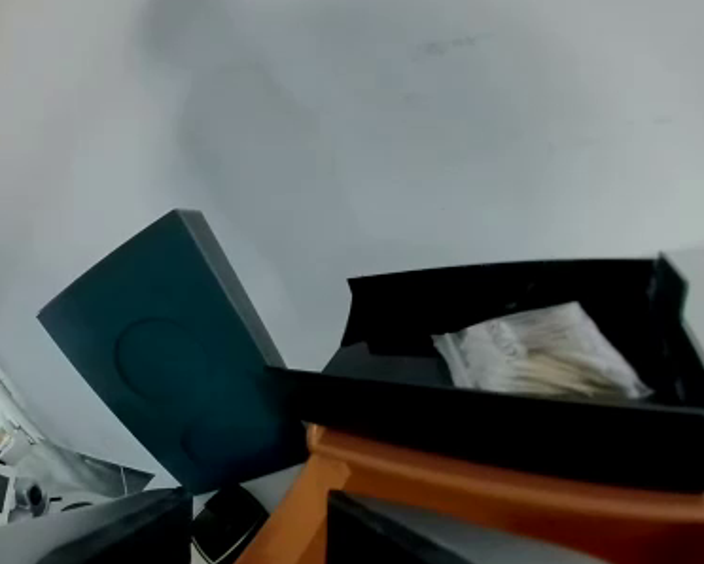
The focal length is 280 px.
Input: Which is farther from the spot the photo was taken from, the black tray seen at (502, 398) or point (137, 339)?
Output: Looks like point (137, 339).
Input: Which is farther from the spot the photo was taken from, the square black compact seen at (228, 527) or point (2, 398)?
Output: Looks like point (2, 398).
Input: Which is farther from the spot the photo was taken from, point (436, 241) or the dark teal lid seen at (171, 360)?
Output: Looks like point (436, 241).
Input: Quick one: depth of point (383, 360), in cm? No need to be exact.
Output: I'd say 21 cm.
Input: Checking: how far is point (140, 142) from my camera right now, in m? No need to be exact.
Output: Maybe 0.40 m.
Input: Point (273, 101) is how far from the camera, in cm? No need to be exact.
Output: Roughly 36 cm.
